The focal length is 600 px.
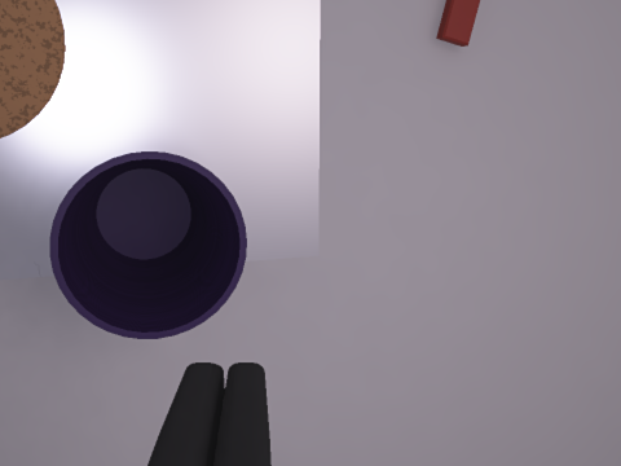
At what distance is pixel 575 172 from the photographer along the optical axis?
394 mm

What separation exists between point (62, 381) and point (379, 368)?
0.188m

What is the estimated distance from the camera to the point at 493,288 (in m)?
0.393

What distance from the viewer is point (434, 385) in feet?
1.295

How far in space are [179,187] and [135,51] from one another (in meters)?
0.072

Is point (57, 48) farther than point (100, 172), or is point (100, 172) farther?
point (57, 48)

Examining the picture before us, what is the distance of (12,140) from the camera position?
0.289 metres

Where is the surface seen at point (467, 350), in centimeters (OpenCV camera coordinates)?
(10.3, 7.7, 39.7)

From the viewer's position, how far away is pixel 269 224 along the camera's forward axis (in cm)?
33.8

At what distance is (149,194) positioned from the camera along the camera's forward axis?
311 millimetres

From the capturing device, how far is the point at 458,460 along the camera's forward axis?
1.356 feet

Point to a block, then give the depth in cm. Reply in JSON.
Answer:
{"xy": [458, 21], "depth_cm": 33.9}

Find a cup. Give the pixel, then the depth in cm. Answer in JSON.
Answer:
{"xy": [148, 245], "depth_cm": 31.6}

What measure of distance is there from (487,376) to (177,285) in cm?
23.0

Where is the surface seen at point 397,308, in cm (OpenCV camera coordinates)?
(5.4, 4.7, 37.5)

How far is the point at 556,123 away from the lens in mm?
382

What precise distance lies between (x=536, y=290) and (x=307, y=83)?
0.208 meters

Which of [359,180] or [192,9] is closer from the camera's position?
[192,9]
